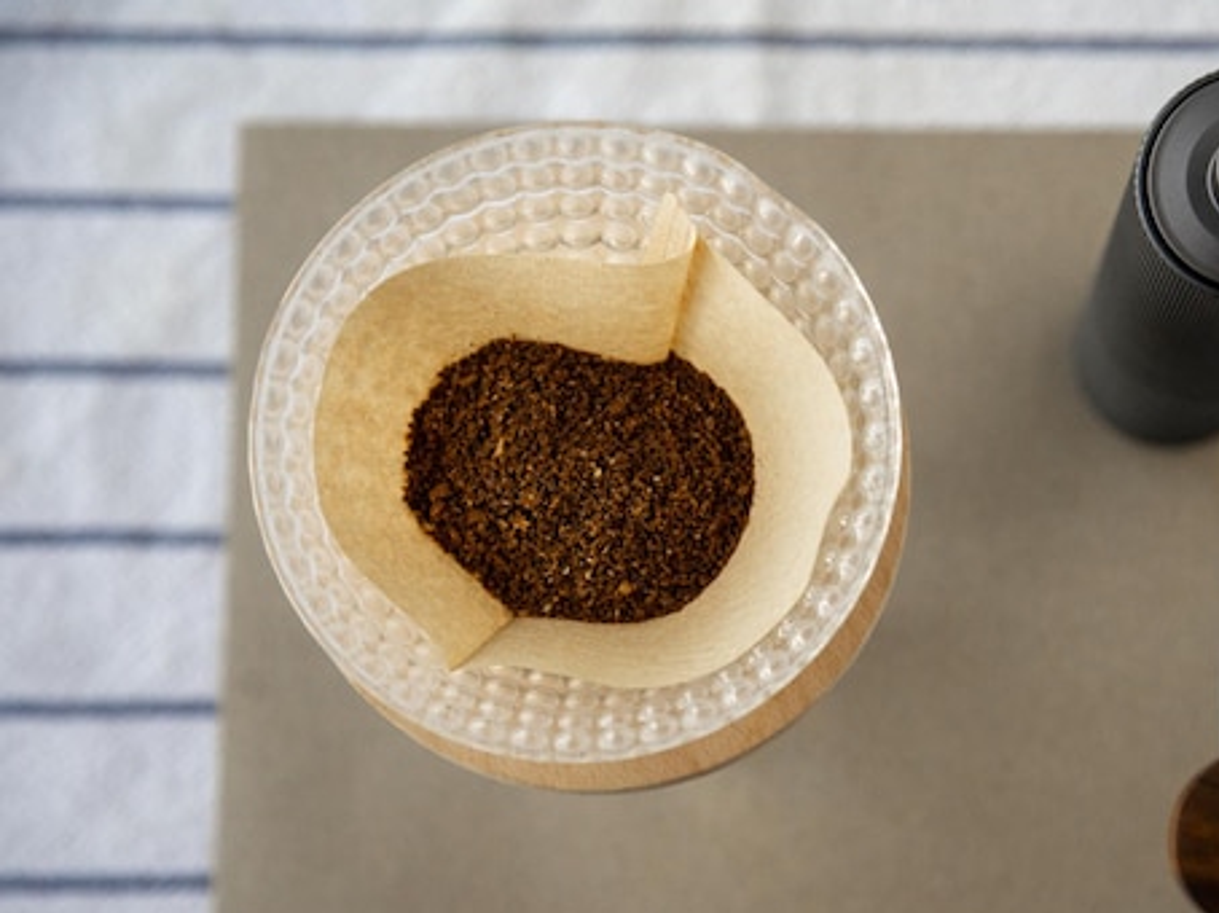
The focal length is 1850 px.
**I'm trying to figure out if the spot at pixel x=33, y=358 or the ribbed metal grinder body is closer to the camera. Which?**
the ribbed metal grinder body

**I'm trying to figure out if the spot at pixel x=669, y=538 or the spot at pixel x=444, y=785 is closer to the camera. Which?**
the spot at pixel x=669, y=538

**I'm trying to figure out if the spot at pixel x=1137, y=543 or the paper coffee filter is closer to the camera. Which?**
the paper coffee filter

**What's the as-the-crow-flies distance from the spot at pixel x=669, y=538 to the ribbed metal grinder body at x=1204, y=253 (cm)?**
roughly 12.5 cm

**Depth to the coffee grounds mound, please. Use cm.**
roughly 39.4 cm

